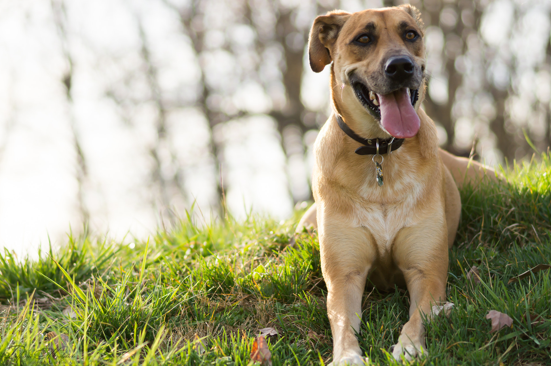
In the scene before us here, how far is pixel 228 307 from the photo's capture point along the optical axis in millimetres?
2957

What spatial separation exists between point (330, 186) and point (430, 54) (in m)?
11.2

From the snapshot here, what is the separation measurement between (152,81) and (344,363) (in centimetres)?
1350

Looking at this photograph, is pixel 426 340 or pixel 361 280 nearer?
pixel 426 340

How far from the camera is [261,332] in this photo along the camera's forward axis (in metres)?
2.60

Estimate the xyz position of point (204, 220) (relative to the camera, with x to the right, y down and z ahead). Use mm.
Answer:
(-744, 399, 4265)

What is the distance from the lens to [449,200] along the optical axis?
11.2 ft

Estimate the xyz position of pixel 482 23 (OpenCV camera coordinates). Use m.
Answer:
(6.39, -4.94, 12.41)

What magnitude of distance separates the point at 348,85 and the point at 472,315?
179cm

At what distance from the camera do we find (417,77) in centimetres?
279

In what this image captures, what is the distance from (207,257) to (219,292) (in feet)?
2.82

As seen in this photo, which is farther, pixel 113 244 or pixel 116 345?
pixel 113 244

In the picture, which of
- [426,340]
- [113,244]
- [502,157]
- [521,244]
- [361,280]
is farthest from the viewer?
[502,157]

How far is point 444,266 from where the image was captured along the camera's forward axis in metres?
2.75

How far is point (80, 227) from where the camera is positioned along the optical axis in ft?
16.3

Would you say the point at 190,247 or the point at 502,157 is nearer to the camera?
the point at 190,247

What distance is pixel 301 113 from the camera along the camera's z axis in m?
13.7

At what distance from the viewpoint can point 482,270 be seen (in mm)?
2846

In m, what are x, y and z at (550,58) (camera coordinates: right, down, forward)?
(8.49, -3.85, 12.41)

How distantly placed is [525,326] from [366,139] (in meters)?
1.55

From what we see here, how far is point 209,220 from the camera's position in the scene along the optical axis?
4570mm

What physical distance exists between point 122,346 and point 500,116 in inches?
535

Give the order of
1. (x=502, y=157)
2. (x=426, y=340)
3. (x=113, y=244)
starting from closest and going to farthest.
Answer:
(x=426, y=340)
(x=113, y=244)
(x=502, y=157)
